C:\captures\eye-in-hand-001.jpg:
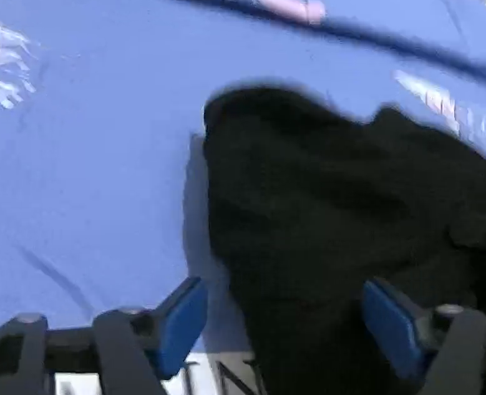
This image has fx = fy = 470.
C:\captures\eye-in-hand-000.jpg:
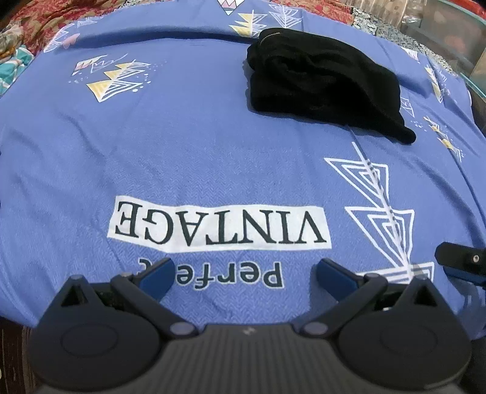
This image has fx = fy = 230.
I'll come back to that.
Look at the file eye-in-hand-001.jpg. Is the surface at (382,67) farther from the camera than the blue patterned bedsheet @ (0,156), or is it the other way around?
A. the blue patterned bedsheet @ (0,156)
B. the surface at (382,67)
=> B. the surface at (382,67)
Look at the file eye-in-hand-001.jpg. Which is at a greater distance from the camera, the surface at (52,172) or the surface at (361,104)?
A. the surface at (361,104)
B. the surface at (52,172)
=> A. the surface at (361,104)
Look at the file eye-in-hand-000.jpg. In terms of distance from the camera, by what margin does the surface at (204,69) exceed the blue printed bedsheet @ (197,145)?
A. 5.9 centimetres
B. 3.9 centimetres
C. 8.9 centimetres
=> C. 8.9 centimetres
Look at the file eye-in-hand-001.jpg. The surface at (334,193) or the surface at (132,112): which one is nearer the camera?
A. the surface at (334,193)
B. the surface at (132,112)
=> A. the surface at (334,193)
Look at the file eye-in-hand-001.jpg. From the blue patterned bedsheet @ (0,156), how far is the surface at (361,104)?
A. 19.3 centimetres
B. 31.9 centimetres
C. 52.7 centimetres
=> B. 31.9 centimetres
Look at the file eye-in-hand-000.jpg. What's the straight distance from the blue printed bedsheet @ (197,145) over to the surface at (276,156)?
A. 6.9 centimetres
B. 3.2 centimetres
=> A. 6.9 centimetres
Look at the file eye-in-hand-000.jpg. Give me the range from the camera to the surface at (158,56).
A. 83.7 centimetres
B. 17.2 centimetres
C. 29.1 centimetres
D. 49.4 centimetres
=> C. 29.1 centimetres
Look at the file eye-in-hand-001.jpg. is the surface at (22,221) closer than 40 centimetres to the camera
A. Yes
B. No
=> A. Yes
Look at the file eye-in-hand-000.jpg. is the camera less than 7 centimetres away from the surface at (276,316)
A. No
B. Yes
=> A. No
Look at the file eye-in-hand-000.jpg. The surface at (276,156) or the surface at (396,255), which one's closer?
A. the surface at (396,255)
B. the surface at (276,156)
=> A. the surface at (396,255)
